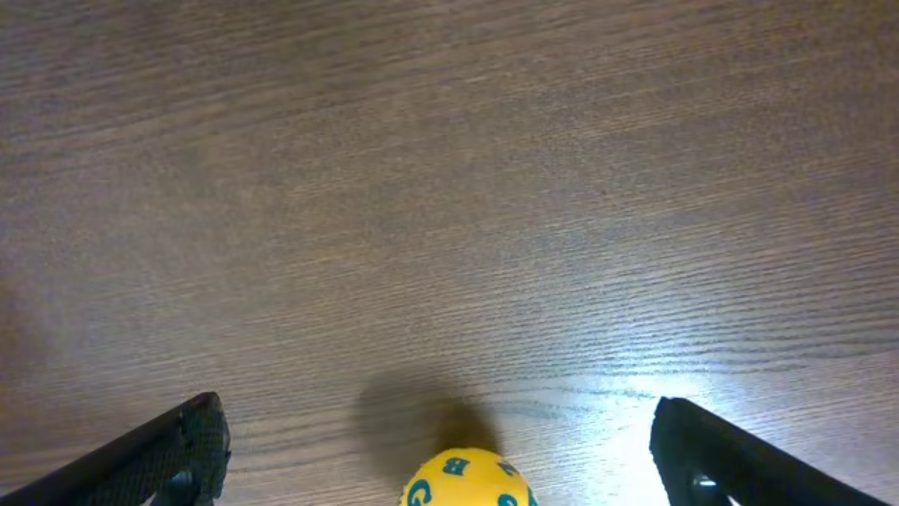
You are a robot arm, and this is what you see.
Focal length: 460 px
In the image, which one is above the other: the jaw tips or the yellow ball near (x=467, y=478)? the jaw tips
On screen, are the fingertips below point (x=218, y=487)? no
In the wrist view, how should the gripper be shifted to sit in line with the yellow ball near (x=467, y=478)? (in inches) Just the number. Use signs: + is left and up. (-0.3, -3.8)
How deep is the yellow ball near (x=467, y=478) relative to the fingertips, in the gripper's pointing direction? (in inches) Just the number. 2.5
